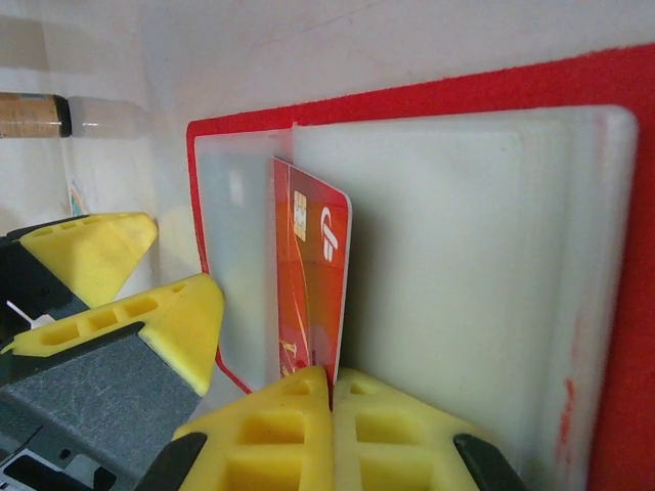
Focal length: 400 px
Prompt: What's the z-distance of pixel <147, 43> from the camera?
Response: Looks like 0.199 metres.

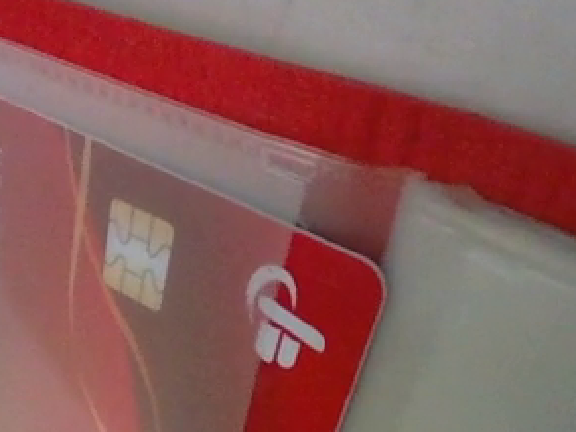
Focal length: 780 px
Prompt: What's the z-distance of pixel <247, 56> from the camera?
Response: Looks like 0.078 metres.

